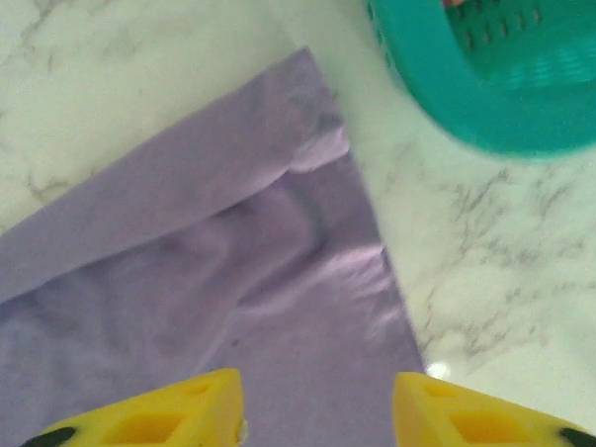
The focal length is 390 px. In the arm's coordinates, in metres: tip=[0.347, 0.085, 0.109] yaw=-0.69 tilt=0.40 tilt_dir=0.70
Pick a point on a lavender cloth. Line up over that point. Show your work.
Lavender cloth: at (224, 247)
Going straight down, the gripper lands at: (304, 306)
Error right in the picture ≈ -0.038 m
Error up in the picture ≈ 0.029 m
Picture right, in the arm's axes = (cos(yaw), sin(yaw)) = (cos(-0.69), sin(-0.69)) = (0.771, -0.637)
Picture up, in the arm's axes = (-sin(yaw), cos(yaw)) = (0.637, 0.771)
Move = error right × picture right + error up × picture up = -0.038 × (0.771, -0.637) + 0.029 × (0.637, 0.771) = (-0.011, 0.047) m
New position = tip + move = (0.347, 0.085) + (-0.011, 0.047) = (0.336, 0.132) m
Distance to move = √((-0.011)² + 0.047²) = 0.048 m
Lined up before moving (within 0.02 m)? 0.048 ≥ 0.02, so no
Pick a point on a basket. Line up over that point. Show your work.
Basket: at (519, 76)
Going straight down, the gripper lands at: (304, 306)
Error right in the picture ≈ 0.099 m
Error up in the picture ≈ 0.110 m
Picture right, in the arm's axes = (cos(yaw), sin(yaw)) = (cos(-0.69), sin(-0.69)) = (0.771, -0.637)
Picture up, in the arm's axes = (-sin(yaw), cos(yaw)) = (0.637, 0.771)
Move = error right × picture right + error up × picture up = 0.099 × (0.771, -0.637) + 0.110 × (0.637, 0.771) = (0.146, 0.022) m
New position = tip + move = (0.347, 0.085) + (0.146, 0.022) = (0.493, 0.107) m
Distance to move = √(0.146² + 0.022²) = 0.148 m
Lined up before moving (within 0.02 m)? 0.148 ≥ 0.02, so no
